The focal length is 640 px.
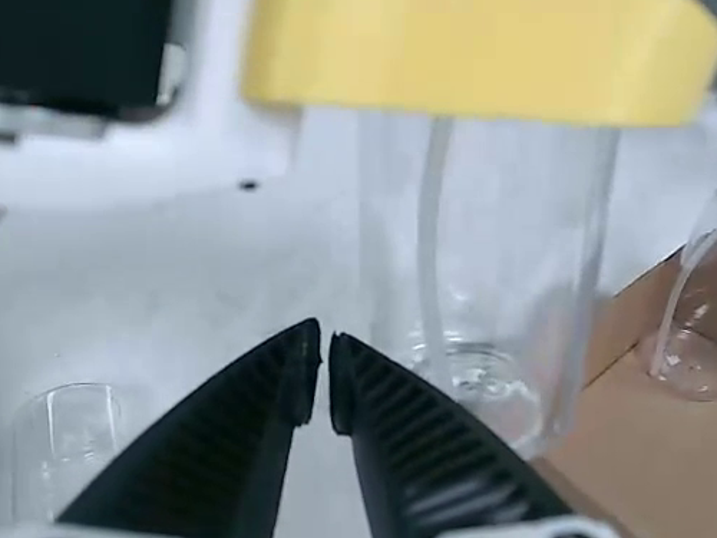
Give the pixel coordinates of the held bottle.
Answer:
(502, 266)

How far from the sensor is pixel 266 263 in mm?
348

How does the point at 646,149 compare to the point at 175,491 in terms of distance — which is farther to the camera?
the point at 646,149

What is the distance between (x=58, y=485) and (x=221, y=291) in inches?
4.68

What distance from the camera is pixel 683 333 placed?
287 mm

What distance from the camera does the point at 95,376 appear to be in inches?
11.15

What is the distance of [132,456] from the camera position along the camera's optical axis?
0.095 metres

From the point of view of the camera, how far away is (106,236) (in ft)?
1.180

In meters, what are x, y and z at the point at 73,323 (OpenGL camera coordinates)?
(-0.133, -0.026, -0.307)

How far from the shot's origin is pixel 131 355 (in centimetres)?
29.4

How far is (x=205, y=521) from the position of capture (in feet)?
0.281

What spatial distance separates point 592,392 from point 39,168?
10.28 inches

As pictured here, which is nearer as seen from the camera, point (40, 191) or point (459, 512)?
point (40, 191)

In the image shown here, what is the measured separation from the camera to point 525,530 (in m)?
0.080

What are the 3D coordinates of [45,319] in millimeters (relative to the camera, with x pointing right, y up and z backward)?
(-147, -24, -308)

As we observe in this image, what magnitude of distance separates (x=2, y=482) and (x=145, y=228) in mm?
161

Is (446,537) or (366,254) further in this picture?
(366,254)

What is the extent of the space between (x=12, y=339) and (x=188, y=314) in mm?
77
